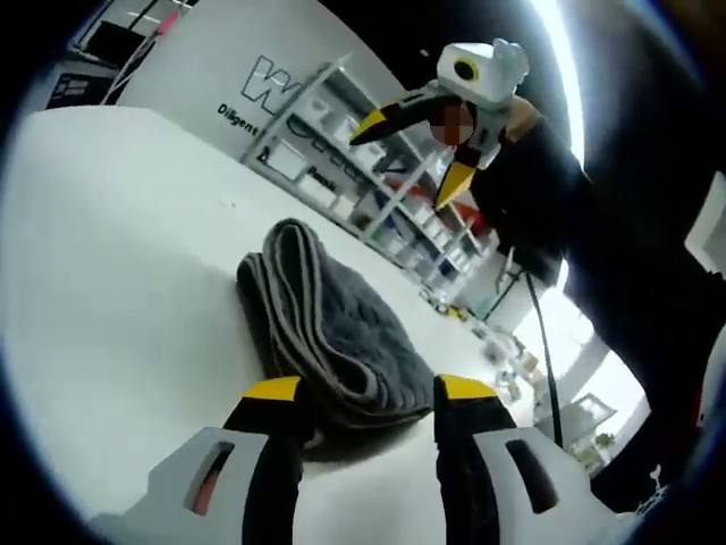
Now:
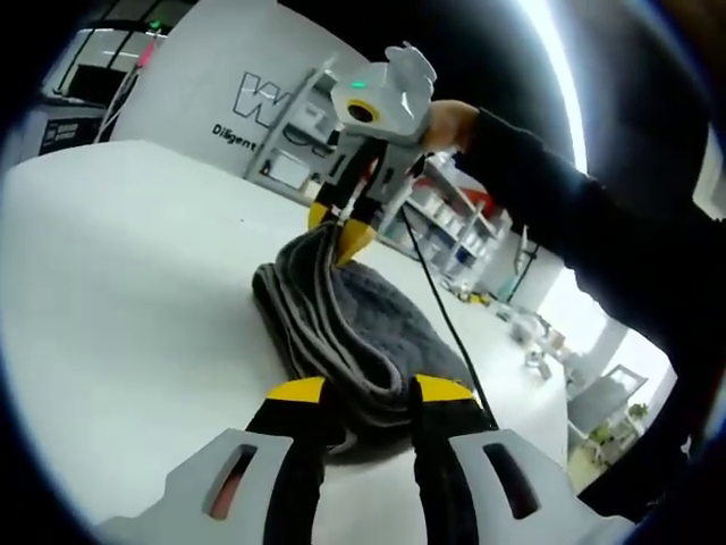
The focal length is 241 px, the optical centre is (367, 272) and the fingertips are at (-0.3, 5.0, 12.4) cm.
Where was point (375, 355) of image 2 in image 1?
[351, 360]
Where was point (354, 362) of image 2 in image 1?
[330, 365]
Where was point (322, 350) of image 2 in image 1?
[300, 349]
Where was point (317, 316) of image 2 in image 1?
[299, 312]
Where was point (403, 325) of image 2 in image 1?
[381, 332]
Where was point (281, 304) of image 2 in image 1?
[267, 297]
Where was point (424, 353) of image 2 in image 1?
[400, 363]
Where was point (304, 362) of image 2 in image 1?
[283, 360]
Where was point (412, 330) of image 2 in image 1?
[389, 339]
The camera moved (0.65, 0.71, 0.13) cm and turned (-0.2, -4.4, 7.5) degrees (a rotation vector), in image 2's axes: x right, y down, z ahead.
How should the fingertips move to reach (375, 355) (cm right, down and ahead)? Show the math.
Same point in image 1: (351, 360)
Lens distortion: small
With the camera's turn undone = (351, 360) rotated by (0.2, 4.4, -7.5) degrees = (381, 359)
Shift in x = 381 - 375 = 6 px, too small to triangulate
Depth ≈ 13.7 cm
Right of the camera ≈ 0.5 cm
Down from the camera ≈ 4.9 cm
Offset = (right, down, depth) - fingertips = (0.5, 4.9, 13.7) - (-0.3, 5.0, 12.4) = (0.8, -0.1, 1.3) cm
Between the fingers? maybe
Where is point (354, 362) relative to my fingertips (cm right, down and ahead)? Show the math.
Same point in image 1: (330, 365)
Lens distortion: small
With the camera's turn undone = (330, 365) rotated by (0.2, 4.4, -7.5) degrees = (361, 366)
Shift in x = 361 - 354 = 7 px, too small to triangulate
Depth ≈ 13.7 cm
Right of the camera ≈ -0.7 cm
Down from the camera ≈ 5.4 cm
Offset = (right, down, depth) - fingertips = (-0.7, 5.4, 13.7) - (-0.3, 5.0, 12.4) = (-0.4, 0.4, 1.3) cm
Between the fingers? maybe
